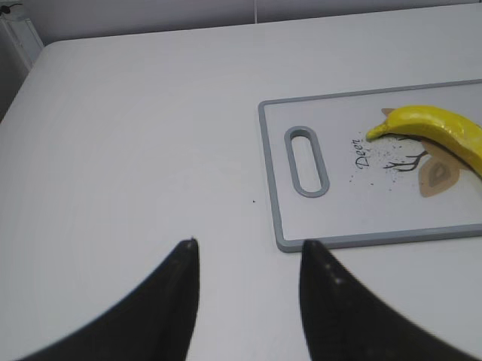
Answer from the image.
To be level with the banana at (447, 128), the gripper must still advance 0.31 m.
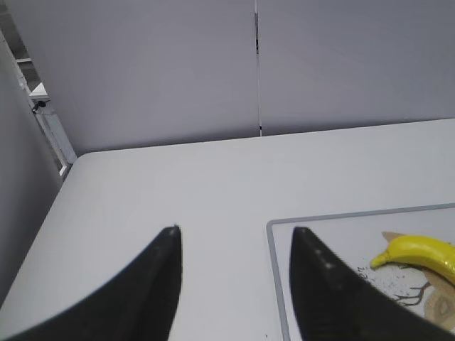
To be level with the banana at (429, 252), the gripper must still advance 0.26 m.
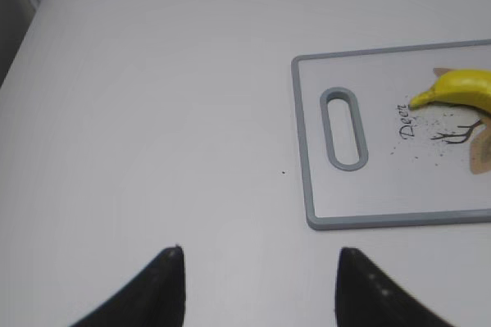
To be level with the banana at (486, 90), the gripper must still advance 0.31 m.
